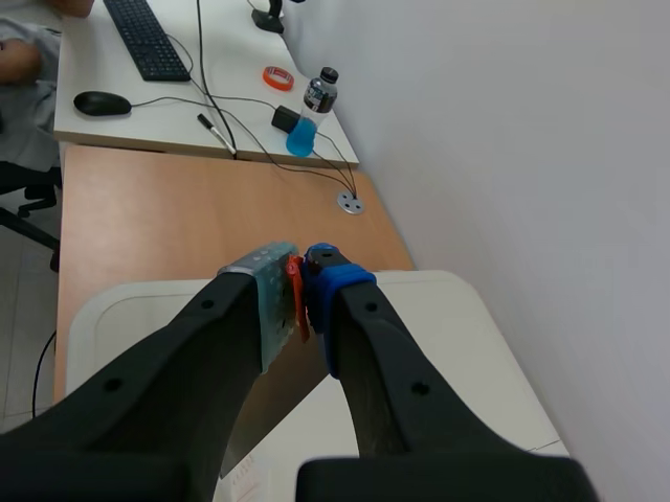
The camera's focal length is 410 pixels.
Query: Tell me the distance between the camera and point (552, 273).
A. 669 mm B. 1443 mm
Result: A.
Query: Is point (364, 41) nearer the camera than point (328, 232) is?
A. No B. Yes
Result: A.
Query: What depth does the camera see point (522, 387) at?
A. 559 mm B. 118 mm C. 1215 mm D. 257 mm
Result: A.
Query: For this image, is point (581, 300) less than 2000 mm away from the camera?
A. No B. Yes
Result: B.
Query: Camera distance of point (601, 479)?
A. 294 mm B. 1274 mm C. 141 mm D. 612 mm
Result: D.
